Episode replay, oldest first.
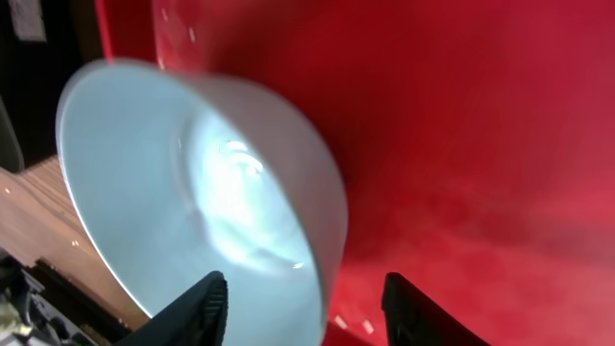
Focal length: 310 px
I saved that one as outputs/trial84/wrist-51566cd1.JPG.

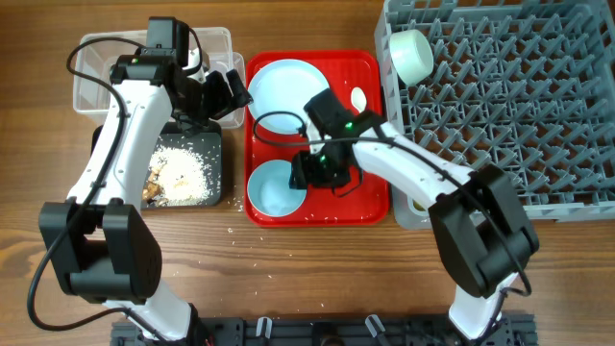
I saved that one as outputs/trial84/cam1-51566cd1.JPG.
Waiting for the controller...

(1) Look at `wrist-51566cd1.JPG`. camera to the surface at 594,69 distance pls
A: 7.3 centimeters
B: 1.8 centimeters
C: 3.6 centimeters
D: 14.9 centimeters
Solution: A
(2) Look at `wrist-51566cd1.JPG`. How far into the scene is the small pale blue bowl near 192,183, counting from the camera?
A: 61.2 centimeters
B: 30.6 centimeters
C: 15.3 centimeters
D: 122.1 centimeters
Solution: C
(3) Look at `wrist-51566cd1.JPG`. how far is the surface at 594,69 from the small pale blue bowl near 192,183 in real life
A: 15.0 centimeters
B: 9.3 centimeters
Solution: A
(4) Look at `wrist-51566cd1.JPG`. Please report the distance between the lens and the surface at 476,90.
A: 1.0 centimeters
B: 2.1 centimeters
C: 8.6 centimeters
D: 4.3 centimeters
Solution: C
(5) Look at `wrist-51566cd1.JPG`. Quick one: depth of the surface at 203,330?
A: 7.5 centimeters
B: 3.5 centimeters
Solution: A
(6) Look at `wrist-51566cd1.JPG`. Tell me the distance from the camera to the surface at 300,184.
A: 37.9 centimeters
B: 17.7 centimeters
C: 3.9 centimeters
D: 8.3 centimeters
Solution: D
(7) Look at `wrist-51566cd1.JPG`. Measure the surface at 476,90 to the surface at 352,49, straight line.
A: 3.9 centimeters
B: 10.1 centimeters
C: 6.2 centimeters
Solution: A
